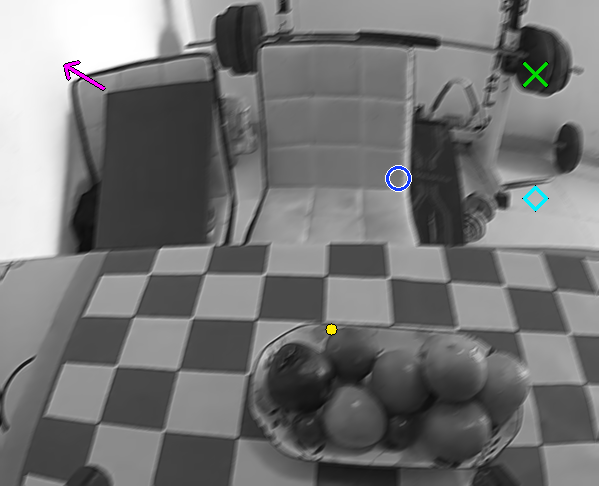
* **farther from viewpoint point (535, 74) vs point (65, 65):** point (535, 74)
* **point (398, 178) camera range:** 45.4 inches
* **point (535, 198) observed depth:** 74.1 inches
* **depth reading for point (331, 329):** 17.6 inches
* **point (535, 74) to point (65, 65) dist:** 66.5 inches
